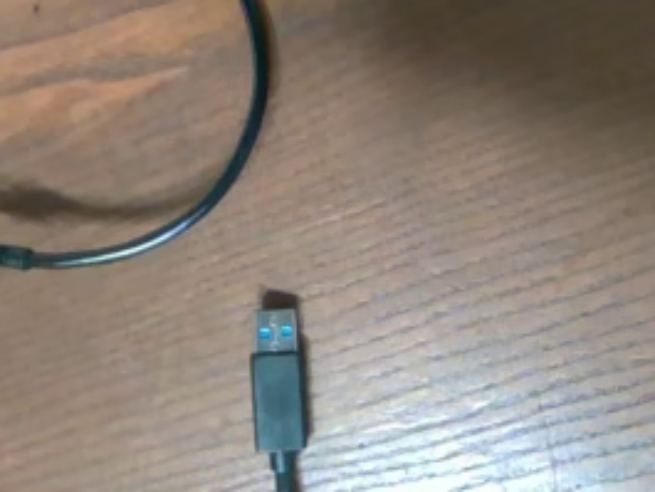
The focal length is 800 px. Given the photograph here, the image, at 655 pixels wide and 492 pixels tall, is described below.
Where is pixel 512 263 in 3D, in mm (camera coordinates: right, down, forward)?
(51, 4, 219)

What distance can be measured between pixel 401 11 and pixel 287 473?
13.6cm

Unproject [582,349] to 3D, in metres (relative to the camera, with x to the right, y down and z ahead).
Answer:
(0.068, 0.027, 0.215)

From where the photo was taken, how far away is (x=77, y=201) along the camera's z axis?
0.252 metres

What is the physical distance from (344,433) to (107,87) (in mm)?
127

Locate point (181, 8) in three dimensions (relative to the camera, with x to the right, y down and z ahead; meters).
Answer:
(-0.045, -0.073, 0.241)

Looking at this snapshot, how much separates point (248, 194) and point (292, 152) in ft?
0.060

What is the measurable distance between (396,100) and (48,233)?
0.386 ft

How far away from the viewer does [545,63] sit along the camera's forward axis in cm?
21.5

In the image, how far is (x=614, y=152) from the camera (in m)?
0.211

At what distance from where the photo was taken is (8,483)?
260 mm

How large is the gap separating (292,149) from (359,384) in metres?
0.070

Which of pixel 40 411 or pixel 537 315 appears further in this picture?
pixel 40 411

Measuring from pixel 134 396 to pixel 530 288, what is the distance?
12.2cm

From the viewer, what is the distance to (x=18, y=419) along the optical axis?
0.849 feet

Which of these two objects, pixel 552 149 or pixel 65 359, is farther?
pixel 65 359

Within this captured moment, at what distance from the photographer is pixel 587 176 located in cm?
21.3

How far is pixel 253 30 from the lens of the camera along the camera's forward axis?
233 mm

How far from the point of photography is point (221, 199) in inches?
9.44

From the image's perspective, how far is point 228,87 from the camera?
0.782 feet
